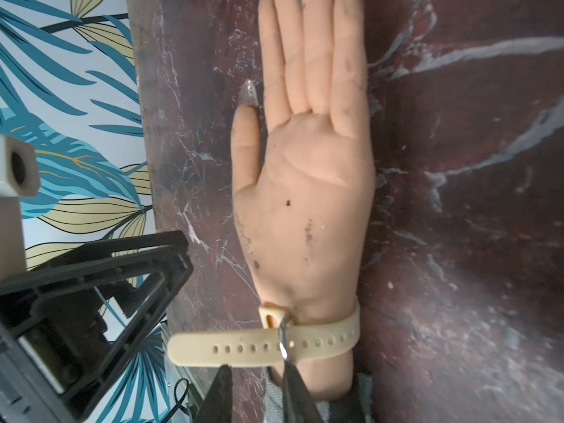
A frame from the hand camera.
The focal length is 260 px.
Q1. you're the gripper. is the watch at <315, 342> less than 5.4 cm from your fingertips?
A1. Yep

